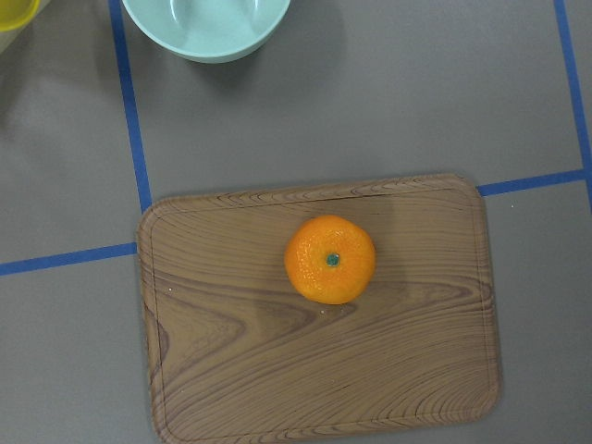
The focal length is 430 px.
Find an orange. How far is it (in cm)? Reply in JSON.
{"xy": [329, 256], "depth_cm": 31.6}
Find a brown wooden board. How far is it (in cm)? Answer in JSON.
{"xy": [253, 363], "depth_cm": 36.2}
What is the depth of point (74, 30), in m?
0.372
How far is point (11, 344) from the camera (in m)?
0.358
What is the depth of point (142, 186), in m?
0.371
